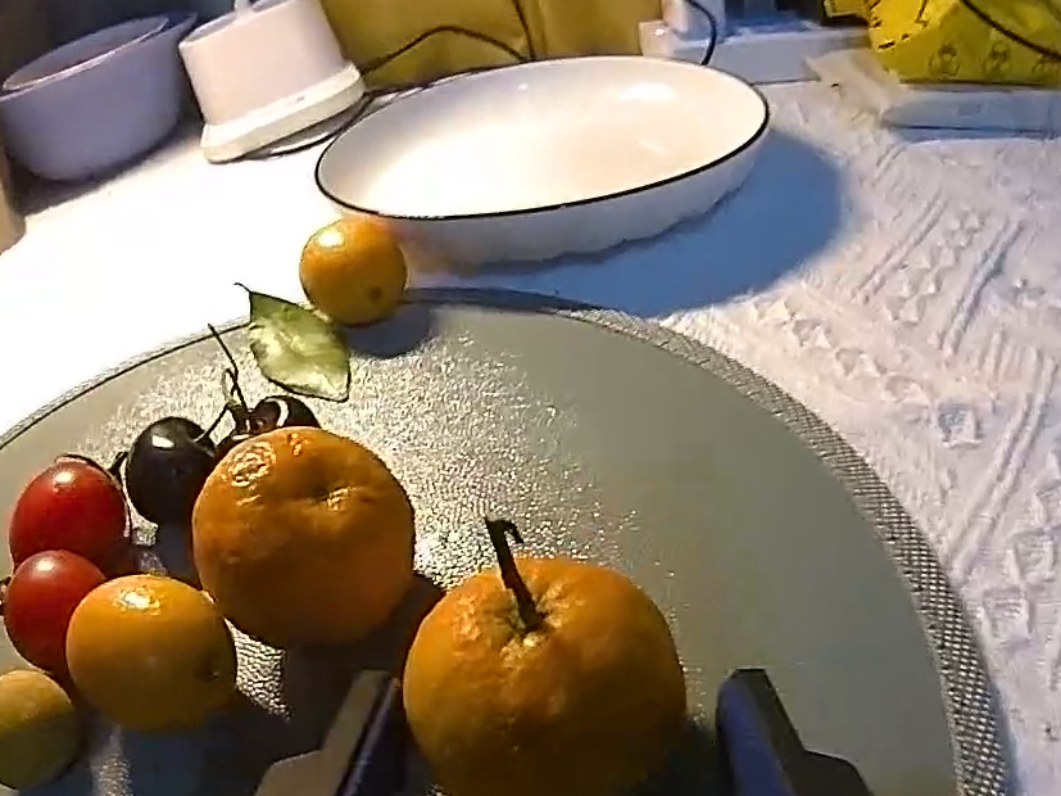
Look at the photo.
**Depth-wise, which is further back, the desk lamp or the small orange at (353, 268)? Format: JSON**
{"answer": "desk lamp"}

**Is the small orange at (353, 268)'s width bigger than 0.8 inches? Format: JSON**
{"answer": true}

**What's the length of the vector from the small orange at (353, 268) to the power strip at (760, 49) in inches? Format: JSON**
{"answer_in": 10.8}

